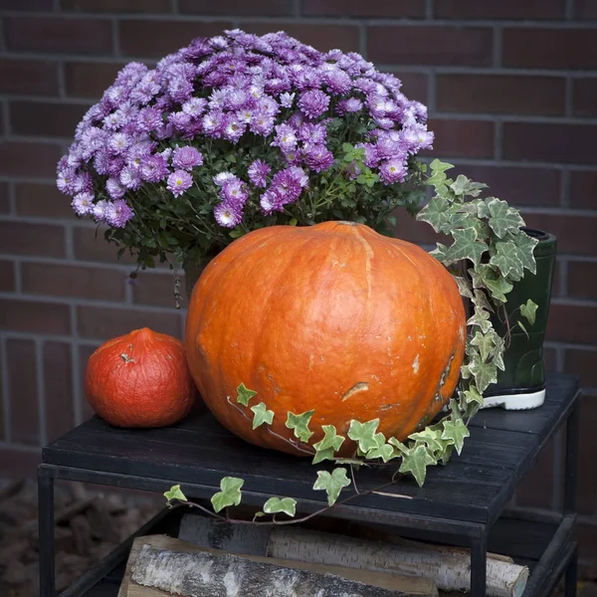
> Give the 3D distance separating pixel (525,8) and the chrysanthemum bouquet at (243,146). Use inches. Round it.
28 in
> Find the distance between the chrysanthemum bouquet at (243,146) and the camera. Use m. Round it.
1.88 m
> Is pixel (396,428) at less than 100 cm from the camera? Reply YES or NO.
NO
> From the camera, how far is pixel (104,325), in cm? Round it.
278 cm
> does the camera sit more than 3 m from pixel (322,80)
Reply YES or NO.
NO
